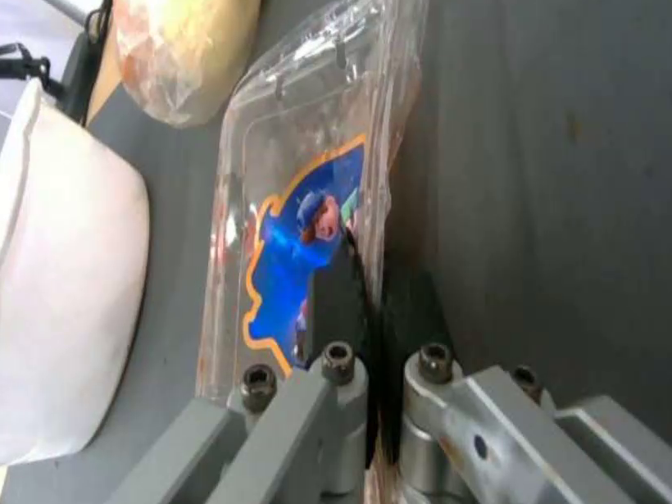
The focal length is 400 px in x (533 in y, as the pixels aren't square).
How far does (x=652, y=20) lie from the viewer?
0.335 ft

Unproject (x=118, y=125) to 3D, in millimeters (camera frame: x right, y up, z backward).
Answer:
(-246, 107, -441)

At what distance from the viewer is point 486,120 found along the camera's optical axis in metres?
0.13

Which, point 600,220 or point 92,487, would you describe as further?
point 92,487

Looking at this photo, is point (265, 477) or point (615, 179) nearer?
point (265, 477)

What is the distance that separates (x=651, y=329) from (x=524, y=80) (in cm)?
6.2

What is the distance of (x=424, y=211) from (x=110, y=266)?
230 mm

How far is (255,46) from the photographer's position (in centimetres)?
24.4

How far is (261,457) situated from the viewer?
0.07 m

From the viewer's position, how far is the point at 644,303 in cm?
9.1

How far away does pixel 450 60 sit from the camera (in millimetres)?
140

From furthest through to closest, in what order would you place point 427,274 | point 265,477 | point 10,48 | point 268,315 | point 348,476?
point 10,48 → point 268,315 → point 427,274 → point 348,476 → point 265,477

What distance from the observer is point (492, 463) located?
75 millimetres

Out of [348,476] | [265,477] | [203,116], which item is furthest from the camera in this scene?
[203,116]

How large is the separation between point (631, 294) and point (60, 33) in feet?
3.30

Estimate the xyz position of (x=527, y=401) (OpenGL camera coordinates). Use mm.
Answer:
(36, -21, -75)

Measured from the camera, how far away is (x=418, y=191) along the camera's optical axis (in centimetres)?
13.7

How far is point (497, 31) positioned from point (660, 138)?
0.182ft

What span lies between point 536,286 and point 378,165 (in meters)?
0.06

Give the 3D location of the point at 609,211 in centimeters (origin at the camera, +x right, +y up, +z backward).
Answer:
(6.8, 0.7, -9.9)

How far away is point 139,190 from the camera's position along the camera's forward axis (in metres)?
0.32

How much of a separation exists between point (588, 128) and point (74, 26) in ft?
3.19
